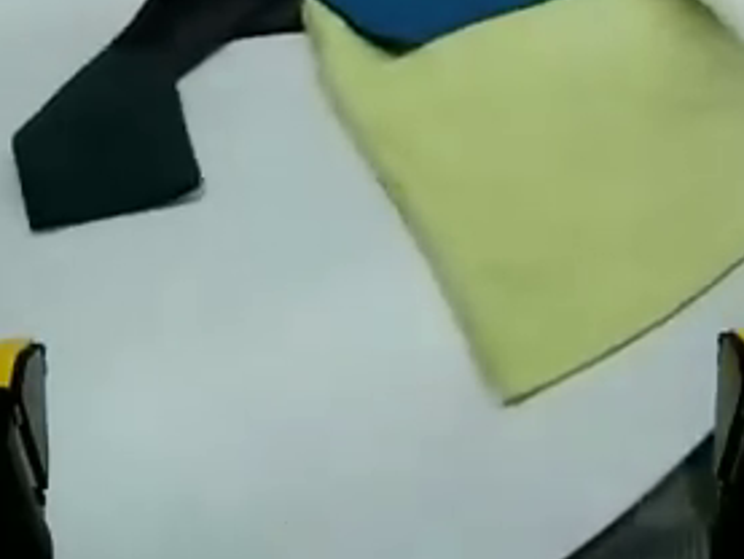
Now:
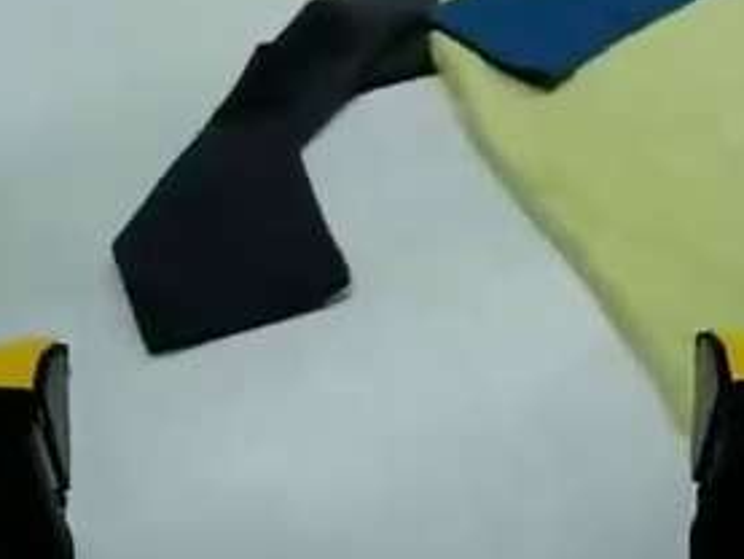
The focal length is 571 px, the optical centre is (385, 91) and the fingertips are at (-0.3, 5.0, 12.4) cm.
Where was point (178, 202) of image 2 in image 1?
[71, 108]
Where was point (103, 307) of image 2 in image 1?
out of view
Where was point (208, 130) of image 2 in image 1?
[105, 52]
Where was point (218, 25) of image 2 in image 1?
out of view
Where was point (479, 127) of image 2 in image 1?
[332, 81]
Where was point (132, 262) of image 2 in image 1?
[27, 152]
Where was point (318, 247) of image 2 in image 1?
[179, 157]
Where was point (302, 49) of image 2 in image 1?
out of view
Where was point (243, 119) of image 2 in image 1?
[133, 48]
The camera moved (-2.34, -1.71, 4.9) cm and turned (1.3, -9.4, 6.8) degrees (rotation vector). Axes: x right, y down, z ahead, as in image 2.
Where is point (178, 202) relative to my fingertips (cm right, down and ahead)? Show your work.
Same point in image 1: (71, 108)
Lens distortion: noticeable, but triangulation still works here
Corrected for the turn = (71, 108) rotated by (-1.3, 9.4, -6.8) degrees = (188, 149)
Disparity in y = 149 - 202 = -53 px
Pixels from centre = 149 - 91 = 58 px
Depth = (focal length · move down - pixels from centre · move ahead) / disparity = (571 · (-1.71) - 58 · 4.9) / (-53) = (-976.41 - 284.2) / (-53) = -1260.61 / (-53) = 23.8 cm
Right of the camera ≈ -9.2 cm
Down from the camera ≈ 4.9 cm
Offset = (right, down, depth) - fingertips = (-9.2, 4.9, 23.8) - (-0.3, 5.0, 12.4) = (-8.9, -0.1, 11.4) cm
Between the fingers? no
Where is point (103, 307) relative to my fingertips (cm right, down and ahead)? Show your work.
Same point in image 1: out of view, so can't triangulate
Estimated depth ≈ 20.7 cm
Right of the camera ≈ -11.9 cm
Down from the camera ≈ 9.1 cm
Offset = (right, down, depth) - fingertips = (-11.9, 9.1, 20.7) - (-0.3, 5.0, 12.4) = (-11.6, 4.1, 8.3) cm
Between the fingers? no
